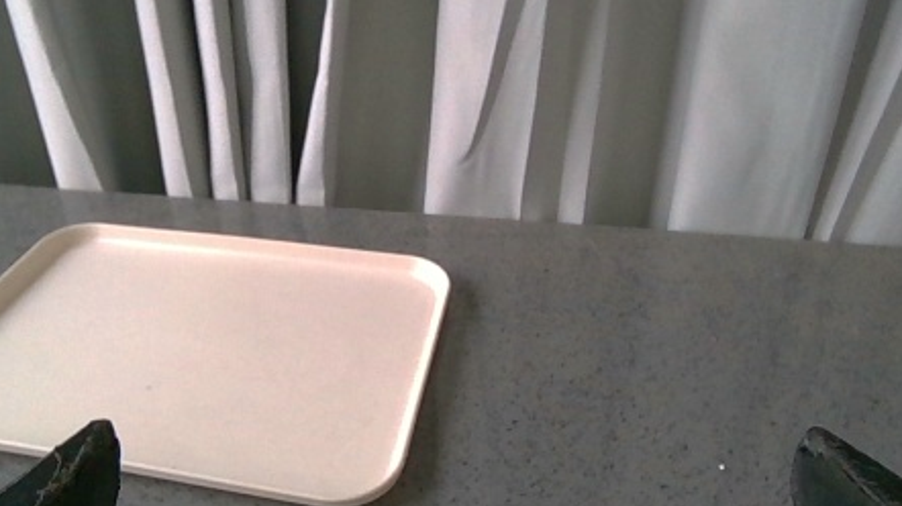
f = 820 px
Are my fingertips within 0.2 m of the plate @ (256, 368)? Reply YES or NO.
NO.
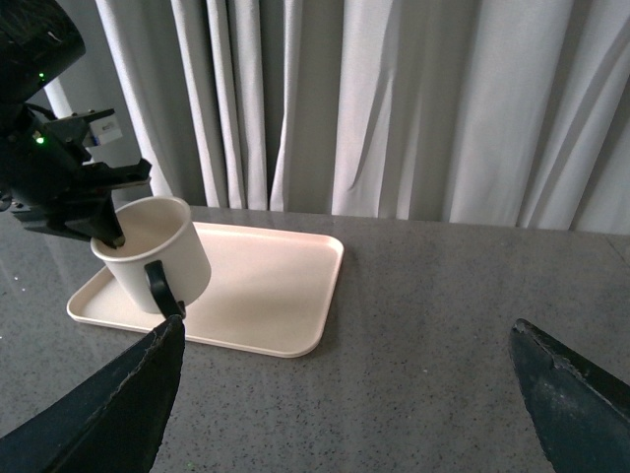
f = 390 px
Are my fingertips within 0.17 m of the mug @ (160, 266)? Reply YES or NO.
NO.
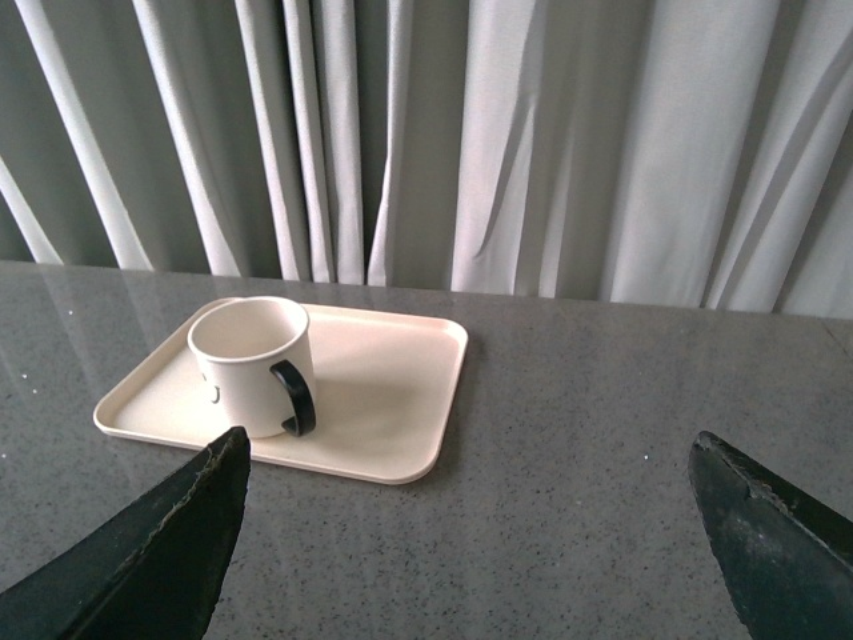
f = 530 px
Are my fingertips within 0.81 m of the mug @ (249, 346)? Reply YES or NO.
YES.
